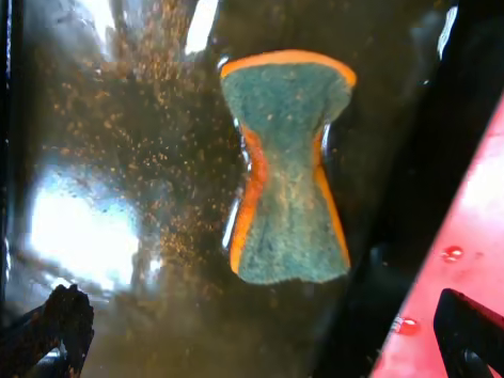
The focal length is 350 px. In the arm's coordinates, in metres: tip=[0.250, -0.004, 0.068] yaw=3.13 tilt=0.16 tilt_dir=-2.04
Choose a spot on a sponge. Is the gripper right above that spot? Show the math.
Sponge: pixel (287, 169)
Spot straight below the gripper: (251, 227)
Gap right in the image: about 0.015 m
Gap up in the image: about 0.025 m
Image right, in the arm's axes = (cos(yaw), sin(yaw)) = (cos(3.13), sin(3.13)) = (-1.000, 0.012)
Image up, in the arm's axes = (-sin(yaw), cos(yaw)) = (-0.012, -1.000)
Move = gap right * image right + gap up * image up = 0.015 * (-1.000, 0.012) + 0.025 * (-0.012, -1.000) = (-0.015, -0.025) m
New position = tip + move = (0.250, -0.004) + (-0.015, -0.025) = (0.235, -0.029) m
Length of the move = sqrt((-0.015)^2 + (-0.025)^2) = 0.029 m
Lined up (within 0.02 m)? 0.029 >= 0.02, so no
